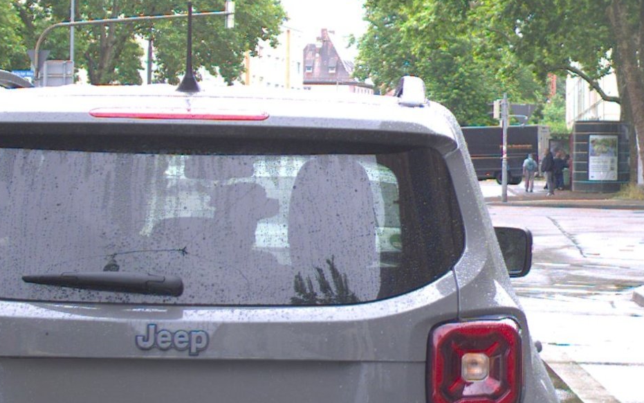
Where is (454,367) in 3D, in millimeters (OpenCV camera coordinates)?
(283, 350, 5041)

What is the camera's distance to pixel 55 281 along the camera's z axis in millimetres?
4962

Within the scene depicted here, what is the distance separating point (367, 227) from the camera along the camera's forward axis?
5061 millimetres

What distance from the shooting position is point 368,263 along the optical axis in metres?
5.03

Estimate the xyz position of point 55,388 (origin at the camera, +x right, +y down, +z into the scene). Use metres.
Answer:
(-0.55, 0.38, 4.96)

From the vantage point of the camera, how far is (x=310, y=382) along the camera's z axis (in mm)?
4969

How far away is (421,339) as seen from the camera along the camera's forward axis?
5.05 meters

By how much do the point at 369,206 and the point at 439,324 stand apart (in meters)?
0.29

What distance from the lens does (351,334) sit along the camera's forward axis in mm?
4953

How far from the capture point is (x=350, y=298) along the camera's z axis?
4.98 m

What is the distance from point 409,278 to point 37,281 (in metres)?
0.80

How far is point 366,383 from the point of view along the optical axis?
4990mm

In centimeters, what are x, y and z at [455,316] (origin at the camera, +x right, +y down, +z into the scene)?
(28, 24, 505)

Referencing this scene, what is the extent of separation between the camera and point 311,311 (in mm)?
4980

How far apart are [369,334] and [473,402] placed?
0.28 meters
